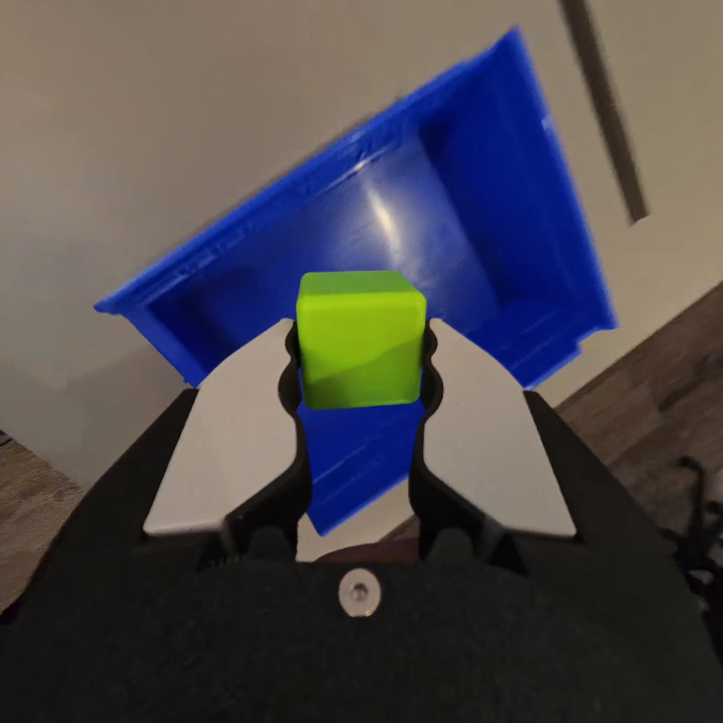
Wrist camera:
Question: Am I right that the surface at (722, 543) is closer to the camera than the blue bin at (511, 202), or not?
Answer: No

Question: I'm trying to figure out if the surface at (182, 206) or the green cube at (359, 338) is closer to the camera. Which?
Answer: I'd say the green cube at (359, 338).

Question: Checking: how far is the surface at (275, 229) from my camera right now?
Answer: Looks like 285mm.

